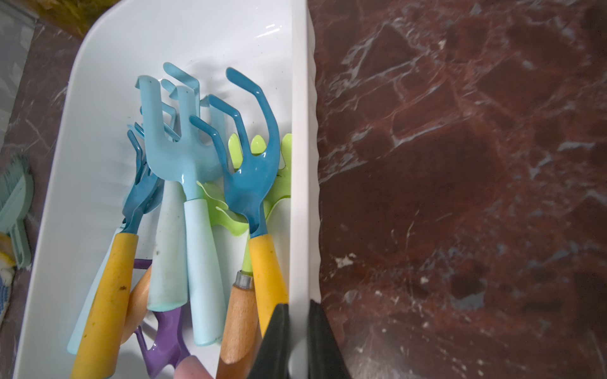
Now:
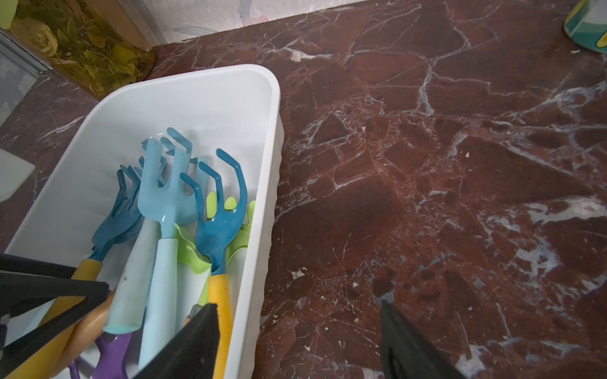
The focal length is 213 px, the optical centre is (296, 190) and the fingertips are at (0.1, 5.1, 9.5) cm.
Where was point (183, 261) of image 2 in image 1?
[218, 222]
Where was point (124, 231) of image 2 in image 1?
[149, 199]
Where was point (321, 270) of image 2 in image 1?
[376, 259]
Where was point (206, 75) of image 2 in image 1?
out of view
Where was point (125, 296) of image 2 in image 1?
[162, 272]
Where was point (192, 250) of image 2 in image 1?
[223, 212]
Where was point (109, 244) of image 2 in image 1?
[139, 215]
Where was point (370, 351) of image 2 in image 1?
[445, 365]
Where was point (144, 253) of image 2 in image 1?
[172, 221]
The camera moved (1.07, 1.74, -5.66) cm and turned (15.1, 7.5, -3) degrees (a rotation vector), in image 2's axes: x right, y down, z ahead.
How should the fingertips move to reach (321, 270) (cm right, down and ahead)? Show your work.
Match in image 1: (376, 259)
Lens distortion: small
Without the rotation = (376, 259) rotated by (-15.1, -7.5, 3) degrees = (348, 328)
Disparity in y = 328 - 270 = 58 px
Pixels from centre = 328 - 190 = 138 px
Depth = (focal length · move down - pixels from centre · move ahead) / disparity = (213 · 1.74 - 138 · (-5.66)) / 58 = (370.62 - (-781.08)) / 58 = 1151.7 / 58 = 19.9 cm
Right of the camera ≈ 2.3 cm
Down from the camera ≈ 6.9 cm
Offset = (right, down, depth) - fingertips = (2.3, 6.9, 19.9) - (0.1, 5.1, 9.5) = (2.2, 1.8, 10.4) cm
Between the fingers? no
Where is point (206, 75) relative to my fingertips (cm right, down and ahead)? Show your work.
Match in image 1: out of view, so can't triangulate
Depth ≈ 23.7 cm
Right of the camera ≈ -10.0 cm
Down from the camera ≈ -12.0 cm
Offset = (right, down, depth) - fingertips = (-10.0, -12.0, 23.7) - (0.1, 5.1, 9.5) = (-10.1, -17.1, 14.2) cm
Between the fingers? no
